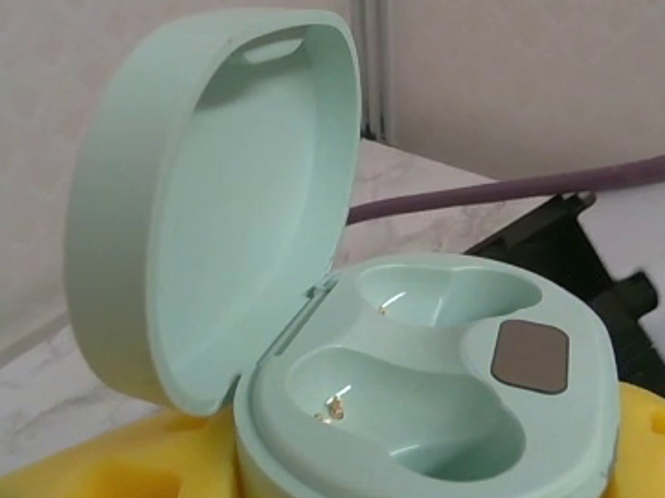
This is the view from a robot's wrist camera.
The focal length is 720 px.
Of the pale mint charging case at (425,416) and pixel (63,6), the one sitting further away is pixel (63,6).
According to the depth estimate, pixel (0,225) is 62.6 cm from the camera.
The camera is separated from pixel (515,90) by 82.5 cm.
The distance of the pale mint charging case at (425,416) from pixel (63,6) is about 60.3 cm.
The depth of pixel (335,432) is 6.8 cm.
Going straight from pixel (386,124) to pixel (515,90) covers 20.5 cm.
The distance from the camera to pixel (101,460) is 7.2 cm.
